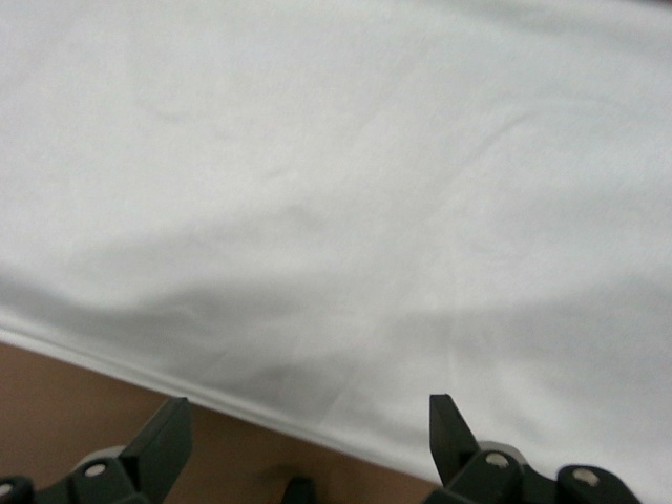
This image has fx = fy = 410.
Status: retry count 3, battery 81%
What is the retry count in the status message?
3

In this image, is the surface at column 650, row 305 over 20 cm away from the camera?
Yes.

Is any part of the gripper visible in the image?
Yes, it is.

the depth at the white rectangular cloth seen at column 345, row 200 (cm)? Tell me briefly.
Around 29.0 cm.

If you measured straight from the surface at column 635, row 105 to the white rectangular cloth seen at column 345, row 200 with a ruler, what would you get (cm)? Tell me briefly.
Straight line: 20.1 cm.

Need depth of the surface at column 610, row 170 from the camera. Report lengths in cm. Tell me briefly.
27.0 cm.

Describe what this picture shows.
A white cloth with soft wrinkles covers most of a brown surface, with black gripper parts visible along the bottom edge.

